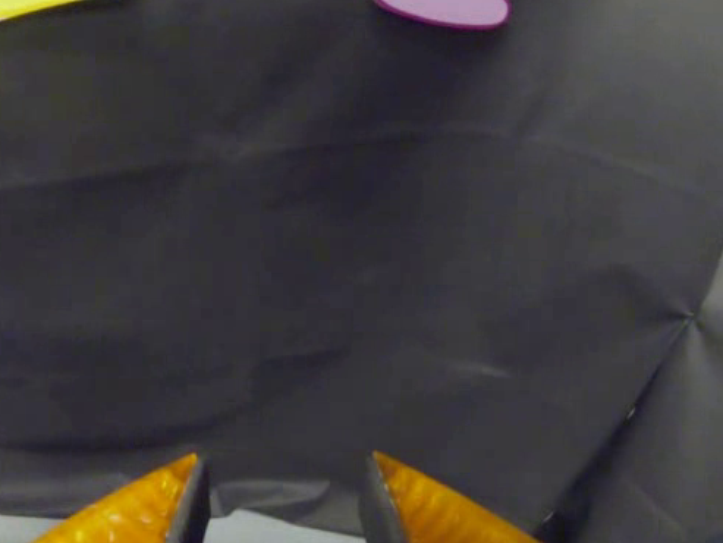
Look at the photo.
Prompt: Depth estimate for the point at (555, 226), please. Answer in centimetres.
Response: 48.4 cm

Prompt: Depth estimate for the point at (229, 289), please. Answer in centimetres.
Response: 51.9 cm

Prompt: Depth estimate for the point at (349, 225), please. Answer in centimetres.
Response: 49.2 cm

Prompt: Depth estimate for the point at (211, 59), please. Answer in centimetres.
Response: 34.4 cm

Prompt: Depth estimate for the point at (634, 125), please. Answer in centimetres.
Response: 38.8 cm

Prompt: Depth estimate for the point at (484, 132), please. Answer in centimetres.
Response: 44.0 cm

